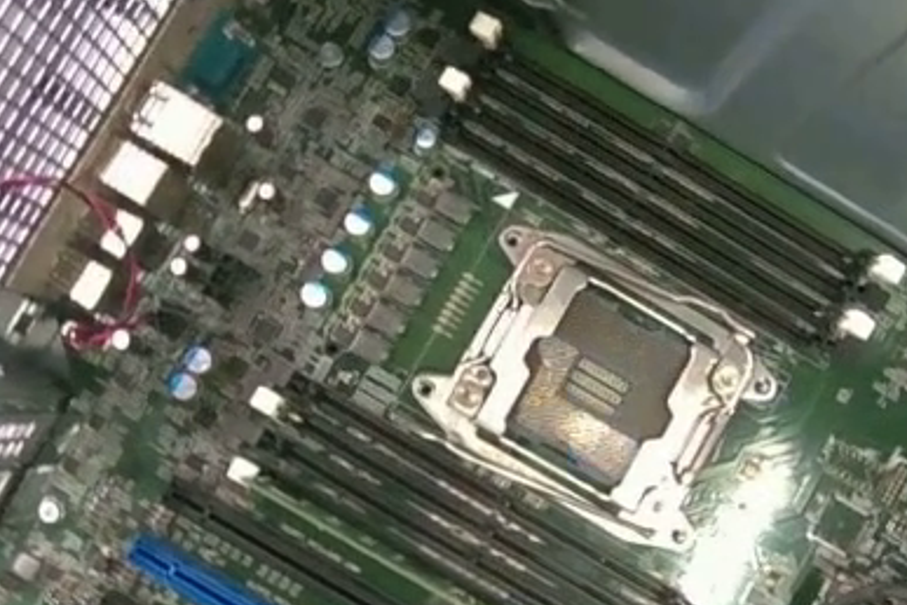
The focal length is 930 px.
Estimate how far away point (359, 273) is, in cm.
29.9
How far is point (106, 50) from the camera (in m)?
0.245
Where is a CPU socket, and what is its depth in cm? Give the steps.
Pixel: (598, 385)
Opposite edges: (483, 321), (713, 449)
Size in the image = √((713 - 483)² + (449 - 321)²) = 263 px
Actual size ≈ 8.5 cm
Depth = focal length × actual size / size in the image = 930 × 8.5 / 263 = 30.1 cm
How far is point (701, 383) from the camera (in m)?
0.298
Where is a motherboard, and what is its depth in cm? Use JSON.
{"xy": [500, 385], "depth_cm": 29.3}
